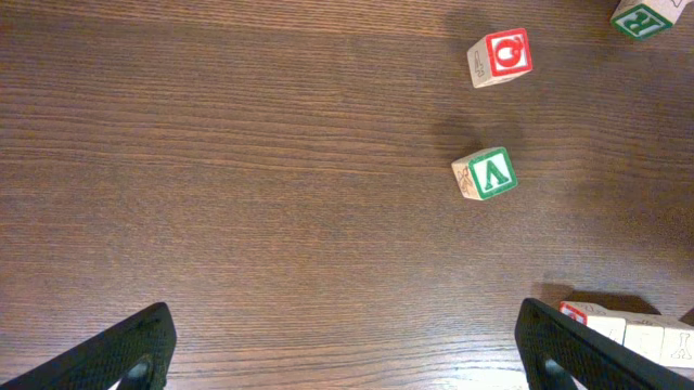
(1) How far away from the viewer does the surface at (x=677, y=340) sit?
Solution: Close to 26.3 centimeters.
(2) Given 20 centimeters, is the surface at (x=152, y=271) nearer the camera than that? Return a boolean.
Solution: false
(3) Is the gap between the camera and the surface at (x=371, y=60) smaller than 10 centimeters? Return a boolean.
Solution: false
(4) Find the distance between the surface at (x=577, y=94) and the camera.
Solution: 28.0 centimeters or so.
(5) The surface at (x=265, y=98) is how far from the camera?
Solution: About 26.2 centimeters from the camera.
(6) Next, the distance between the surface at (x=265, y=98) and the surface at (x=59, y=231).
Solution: They're about 17.9 centimeters apart.
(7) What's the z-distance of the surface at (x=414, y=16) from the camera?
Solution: That's 26.7 centimeters.
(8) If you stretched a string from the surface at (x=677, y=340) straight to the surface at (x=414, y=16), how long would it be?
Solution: It's about 31.5 centimeters.
